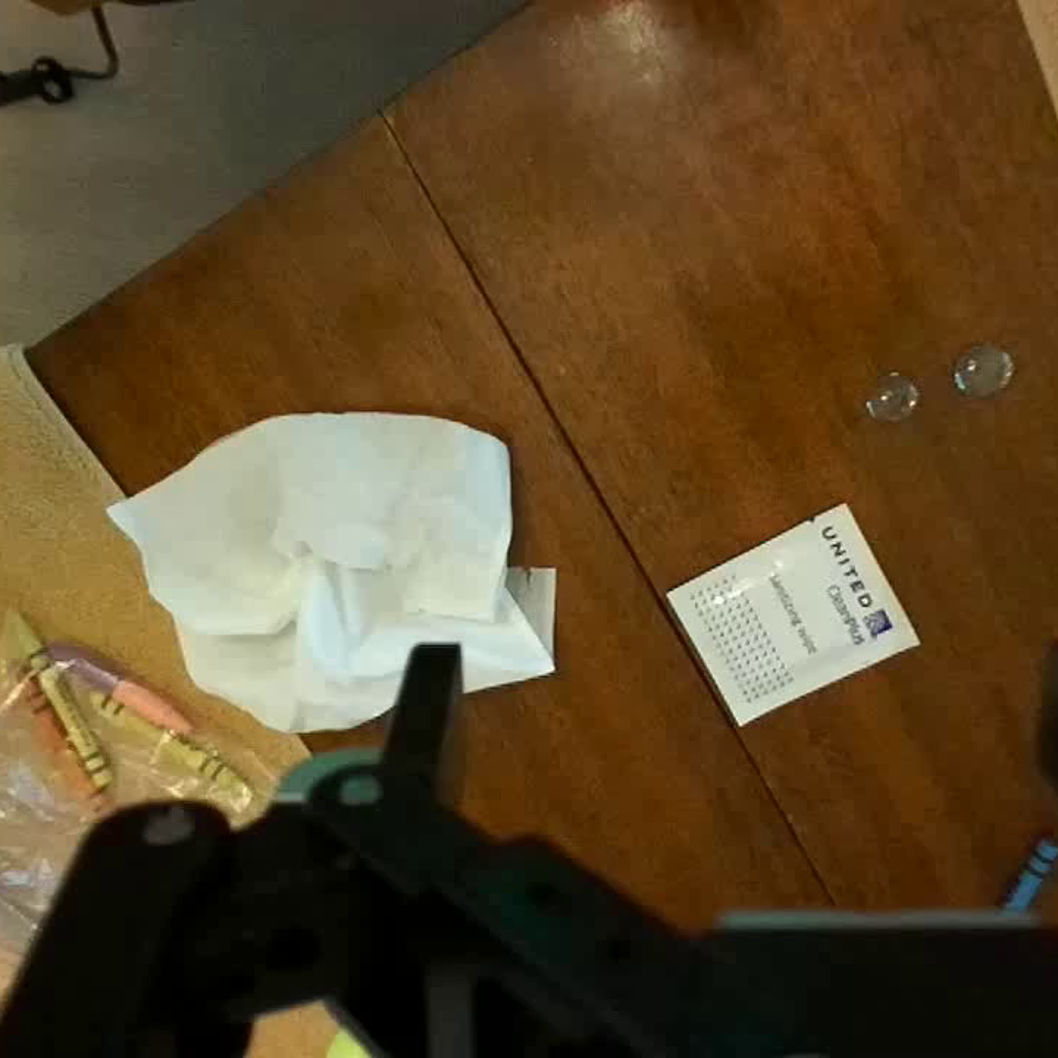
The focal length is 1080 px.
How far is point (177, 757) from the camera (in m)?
0.48
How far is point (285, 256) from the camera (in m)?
0.43
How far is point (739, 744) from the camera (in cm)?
44.7
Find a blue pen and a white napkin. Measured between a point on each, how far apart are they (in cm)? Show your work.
Blue pen: pixel (1048, 850), depth ≈ 42.5 cm
White napkin: pixel (322, 534), depth ≈ 42.1 cm
Gap across the image ≈ 31.1 cm
Depth gap = 42.5 − 42.1 = 0.4 cm
Straight-line distance = √(gap across the image² + depth gap²) = √(31.1² + 0.4²) = 31.1 cm
